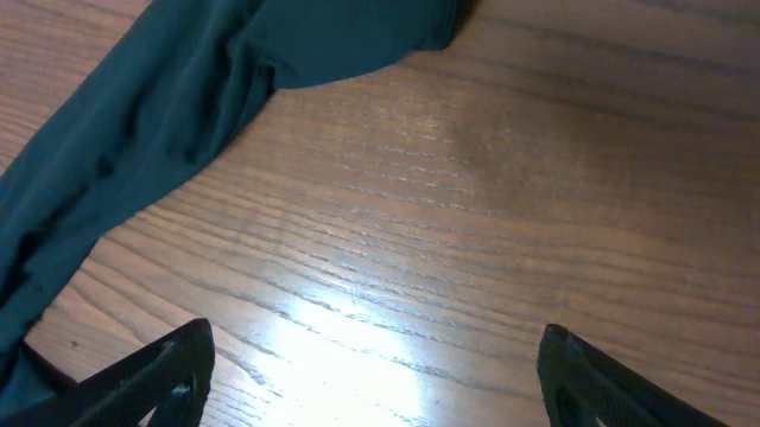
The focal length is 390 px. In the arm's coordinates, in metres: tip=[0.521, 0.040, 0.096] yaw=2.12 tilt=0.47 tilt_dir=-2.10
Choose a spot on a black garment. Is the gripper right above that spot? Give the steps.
Black garment: at (207, 53)
Where the gripper would land: (425, 276)
Gap right in the picture ~ -0.117 m
Gap up in the picture ~ 0.119 m
Picture right, in the arm's axes = (cos(yaw), sin(yaw)) = (cos(2.12), sin(2.12)) = (-0.522, 0.853)
Picture up, in the arm's axes = (-sin(yaw), cos(yaw)) = (-0.853, -0.522)
Move = gap right * picture right + gap up * picture up = -0.117 * (-0.522, 0.853) + 0.119 * (-0.853, -0.522) = (-0.040, -0.162) m
Target = tip + move = (0.521, 0.040) + (-0.040, -0.162) = (0.481, -0.122) m
Distance to move = sqrt((-0.040)**2 + (-0.162)**2) = 0.167 m
Lined up (within 0.02 m)? 0.167 >= 0.02, so no
